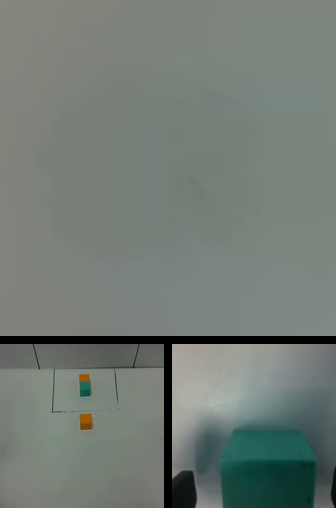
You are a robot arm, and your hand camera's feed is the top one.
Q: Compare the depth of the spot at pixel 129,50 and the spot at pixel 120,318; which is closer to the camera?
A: spot at pixel 120,318
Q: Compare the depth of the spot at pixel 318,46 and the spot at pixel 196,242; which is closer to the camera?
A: spot at pixel 196,242
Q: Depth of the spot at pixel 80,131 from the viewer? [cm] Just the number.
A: 41.9
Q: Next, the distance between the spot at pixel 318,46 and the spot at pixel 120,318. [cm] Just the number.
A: 24.6
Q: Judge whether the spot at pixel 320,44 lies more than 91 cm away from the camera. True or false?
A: False
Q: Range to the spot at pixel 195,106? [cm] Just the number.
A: 42.5
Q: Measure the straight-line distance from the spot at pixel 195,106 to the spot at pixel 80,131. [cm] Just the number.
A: 7.8
